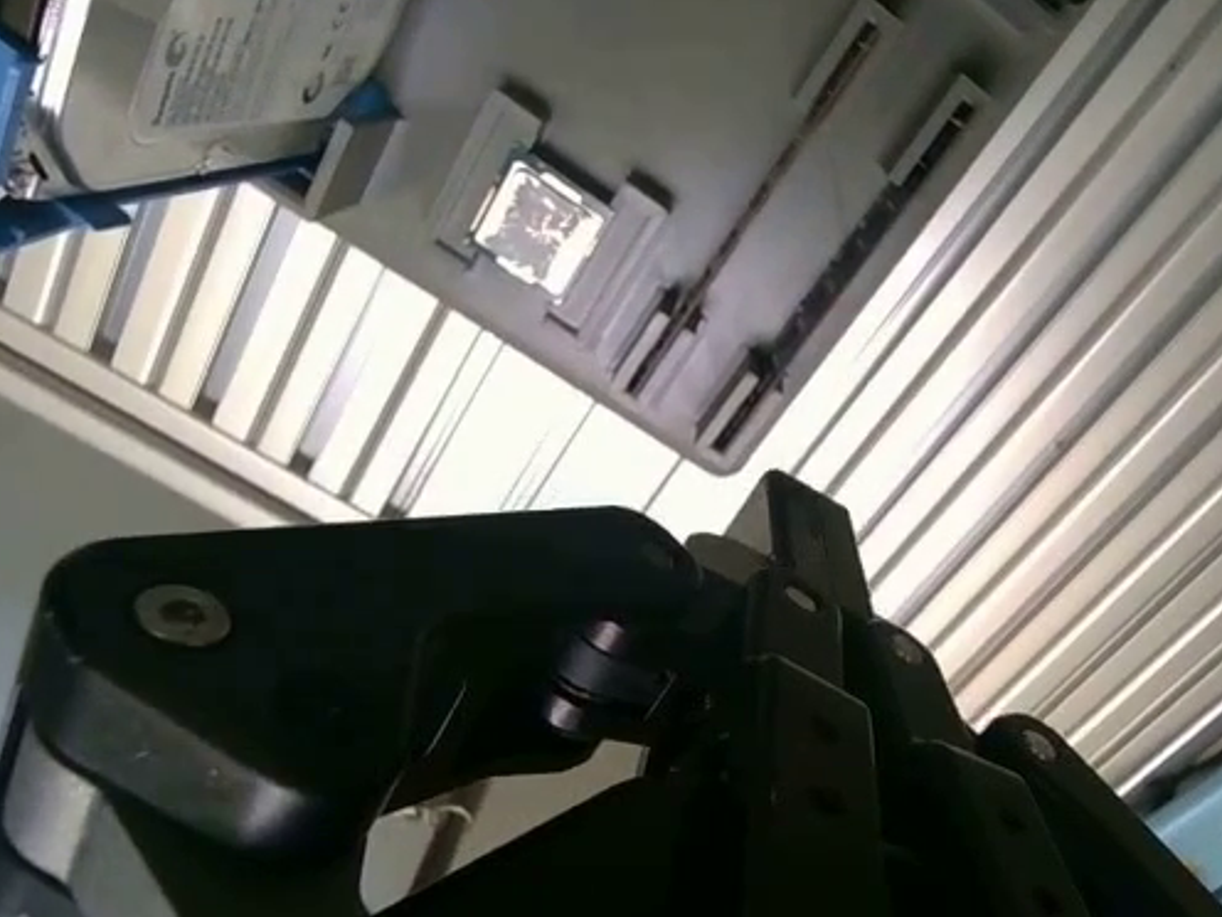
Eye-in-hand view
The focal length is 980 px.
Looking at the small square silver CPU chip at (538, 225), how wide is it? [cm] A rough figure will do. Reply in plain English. 4 cm
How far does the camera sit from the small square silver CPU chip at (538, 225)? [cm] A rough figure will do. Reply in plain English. It's 31 cm away.
